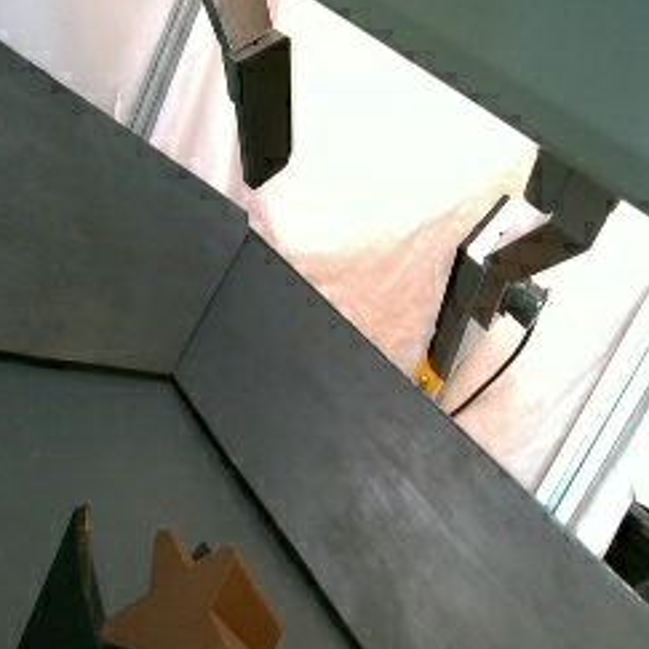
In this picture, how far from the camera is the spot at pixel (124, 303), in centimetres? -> about 43.4 cm
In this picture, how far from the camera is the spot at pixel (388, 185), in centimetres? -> about 61.7 cm
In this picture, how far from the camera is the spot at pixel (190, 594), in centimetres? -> about 15.8 cm
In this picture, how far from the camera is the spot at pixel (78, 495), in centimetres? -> about 28.8 cm
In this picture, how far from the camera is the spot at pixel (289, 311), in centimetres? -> about 54.0 cm
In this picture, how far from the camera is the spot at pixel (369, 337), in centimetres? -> about 59.4 cm
